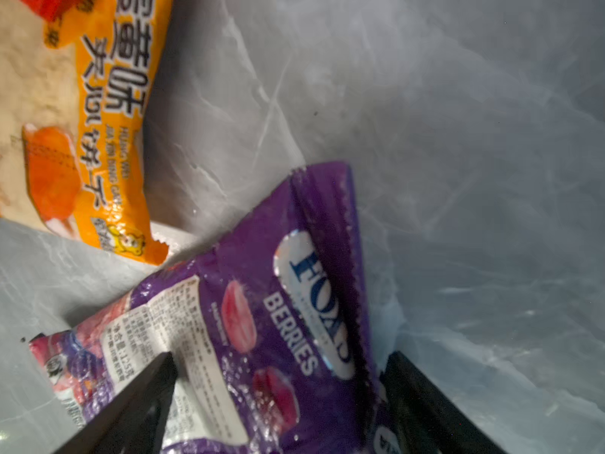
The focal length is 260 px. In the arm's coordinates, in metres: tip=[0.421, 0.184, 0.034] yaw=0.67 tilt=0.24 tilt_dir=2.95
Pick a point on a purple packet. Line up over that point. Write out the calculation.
Purple packet: pixel (264, 331)
Where the gripper would land: (276, 365)
Gap right in the picture ~ -0.003 m
Gap up in the picture ~ 0.020 m
Picture right, in the arm's axes = (cos(yaw), sin(yaw)) = (cos(0.67), sin(0.67)) = (0.784, 0.621)
Picture up, in the arm's axes = (-sin(yaw), cos(yaw)) = (-0.621, 0.784)
Move = gap right * picture right + gap up * picture up = -0.003 * (0.784, 0.621) + 0.020 * (-0.621, 0.784) = (-0.015, 0.014) m
New position = tip + move = (0.421, 0.184) + (-0.015, 0.014) = (0.406, 0.198) m
Distance to move = sqrt((-0.015)**2 + 0.014**2) = 0.021 m
Lined up already (within 0.02 m)? 0.021 >= 0.02, so no
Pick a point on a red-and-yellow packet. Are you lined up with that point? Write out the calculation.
Red-and-yellow packet: pixel (62, 78)
Where the gripper would land: (276, 365)
Gap right in the picture ~ -0.065 m
Gap up in the picture ~ 0.091 m
Picture right, in the arm's axes = (cos(yaw), sin(yaw)) = (cos(0.67), sin(0.67)) = (0.784, 0.621)
Picture up, in the arm's axes = (-sin(yaw), cos(yaw)) = (-0.621, 0.784)
Move = gap right * picture right + gap up * picture up = -0.065 * (0.784, 0.621) + 0.091 * (-0.621, 0.784) = (-0.107, 0.031) m
New position = tip + move = (0.421, 0.184) + (-0.107, 0.031) = (0.314, 0.215) m
Distance to move = sqrt((-0.107)**2 + 0.031**2) = 0.111 m
Lined up (within 0.02 m)? 0.111 >= 0.02, so no
